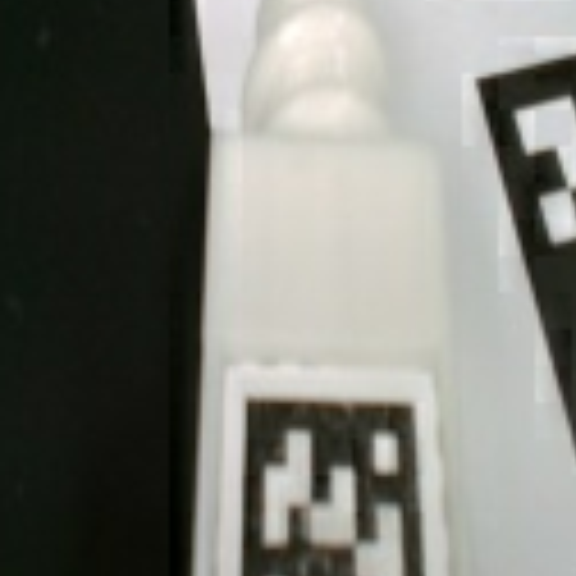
<question>Please compare the point at x=185, y=11 and the point at x=276, y=121 and say which is nearer to the camera.</question>
<answer>the point at x=276, y=121</answer>
<question>How far does the camera sit from the point at x=52, y=532?</question>
<answer>around 4.2 in</answer>
<question>How far apart, point to point, are the point at x=276, y=121 and the point at x=157, y=569?</question>
<answer>around 1.6 in</answer>
<question>What's the depth to the point at x=514, y=368?</question>
<answer>around 4.7 in</answer>
<question>Give the range difference of the point at x=555, y=134 relative to the point at x=157, y=569.</question>
<answer>around 1.2 in</answer>
<question>Please determine how far apart the point at x=555, y=134 and the point at x=157, y=432 are.</question>
<answer>around 3.1 in</answer>
